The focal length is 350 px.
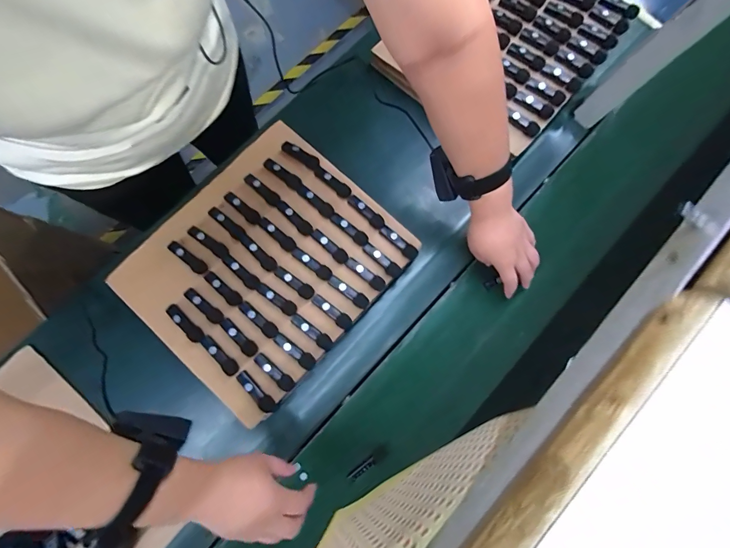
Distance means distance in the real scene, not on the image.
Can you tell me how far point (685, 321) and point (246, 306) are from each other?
0.464 meters

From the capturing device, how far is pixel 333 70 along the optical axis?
1.978ft

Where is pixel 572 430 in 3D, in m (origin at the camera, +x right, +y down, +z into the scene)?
(0.062, 0.047, 0.105)

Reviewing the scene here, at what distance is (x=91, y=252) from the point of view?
0.878 metres

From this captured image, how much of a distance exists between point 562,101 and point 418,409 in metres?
0.541

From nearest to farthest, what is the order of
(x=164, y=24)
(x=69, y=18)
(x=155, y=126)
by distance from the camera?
(x=69, y=18) < (x=164, y=24) < (x=155, y=126)

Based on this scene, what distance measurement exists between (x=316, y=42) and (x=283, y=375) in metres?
1.497

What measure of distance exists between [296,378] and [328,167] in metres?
0.310

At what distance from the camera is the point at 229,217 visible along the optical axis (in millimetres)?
513

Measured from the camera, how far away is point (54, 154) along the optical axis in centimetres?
40.7

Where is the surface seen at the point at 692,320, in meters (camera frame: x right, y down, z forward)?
(0.098, 0.014, 0.104)

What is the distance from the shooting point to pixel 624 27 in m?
0.577

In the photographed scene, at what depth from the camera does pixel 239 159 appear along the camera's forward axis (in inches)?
20.87

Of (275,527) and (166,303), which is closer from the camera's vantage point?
(275,527)

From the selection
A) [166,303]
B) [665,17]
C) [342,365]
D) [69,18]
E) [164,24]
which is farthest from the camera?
[665,17]

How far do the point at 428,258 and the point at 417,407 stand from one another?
0.803ft

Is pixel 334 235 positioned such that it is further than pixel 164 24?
Yes

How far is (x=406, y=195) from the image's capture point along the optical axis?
60.9 cm

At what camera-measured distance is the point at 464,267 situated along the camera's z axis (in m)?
0.574

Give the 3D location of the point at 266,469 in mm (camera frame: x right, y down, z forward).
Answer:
(-108, 214, 384)

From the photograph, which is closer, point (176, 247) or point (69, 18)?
point (69, 18)

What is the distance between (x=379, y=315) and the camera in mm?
584

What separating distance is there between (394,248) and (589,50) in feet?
1.541
